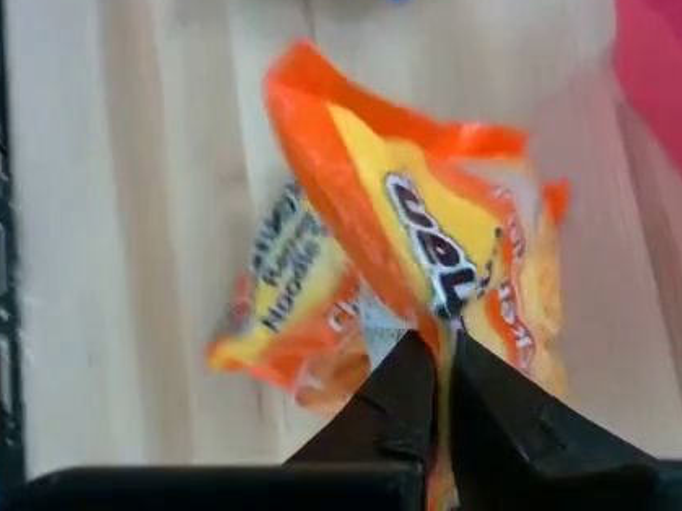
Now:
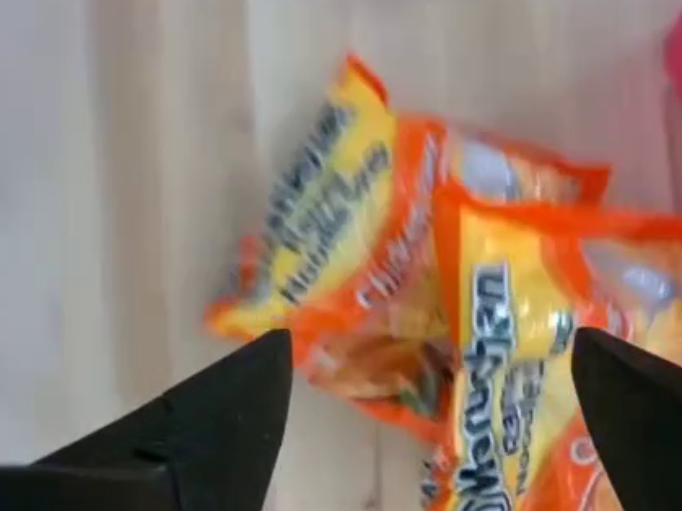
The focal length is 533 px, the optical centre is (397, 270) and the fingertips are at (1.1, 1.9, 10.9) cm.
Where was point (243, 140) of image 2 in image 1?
[238, 192]
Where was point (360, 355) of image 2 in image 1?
[341, 373]
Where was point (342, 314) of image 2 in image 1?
[319, 338]
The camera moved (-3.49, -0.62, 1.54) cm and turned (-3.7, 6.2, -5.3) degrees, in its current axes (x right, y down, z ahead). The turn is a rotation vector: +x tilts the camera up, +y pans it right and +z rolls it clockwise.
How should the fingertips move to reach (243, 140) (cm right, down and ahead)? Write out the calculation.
In image 1: (238, 192)
Lens distortion: small
Without the rotation = (238, 192) rotated by (3.7, -6.2, 5.3) degrees = (180, 135)
Shift in x = 180 - 243 = -63 px
Pixels from centre = 180 - 397 = -217 px
Depth = (focal length * move right - pixels from centre * move ahead) / shift = (533 * (-3.49) - (-217) * 1.54) / (-63) = (-1860.17 - (-334.18)) / (-63) = -1525.99 / (-63) = 24.2 cm
Right of the camera = (x - centre x) * depth / focal length = (243 - 397) * 24.2 / 533 = -7.0 cm
Down from the camera = (y - centre y) * depth / focal length = (140 - 270) * 24.2 / 533 = -5.9 cm
From the fingertips = (right, down, depth) - fingertips = (-7.0, -5.9, 24.2) - (1.1, 1.9, 10.9) = (-8.1, -7.8, 13.3) cm
Between the fingers? no
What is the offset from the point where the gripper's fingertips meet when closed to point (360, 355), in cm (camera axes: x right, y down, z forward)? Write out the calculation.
In image 1: (341, 373)
Lens distortion: small
Without the rotation = (341, 373) rotated by (3.7, -6.2, 5.3) degrees = (275, 331)
Shift in x = 275 - 360 = -85 px
Pixels from centre = 275 - 397 = -122 px
Depth = (focal length * move right - pixels from centre * move ahead) / shift = (533 * (-3.49) - (-122) * 1.54) / (-85) = (-1860.17 - (-187.88)) / (-85) = -1672.29 / (-85) = 19.7 cm
Right of the camera = (x - centre x) * depth / focal length = (360 - 397) * 19.7 / 533 = -1.4 cm
Down from the camera = (y - centre y) * depth / focal length = (355 - 270) * 19.7 / 533 = 3.1 cm
From the fingertips = (right, down, depth) - fingertips = (-1.4, 3.1, 19.7) - (1.1, 1.9, 10.9) = (-2.5, 1.2, 8.8) cm
Between the fingers? no
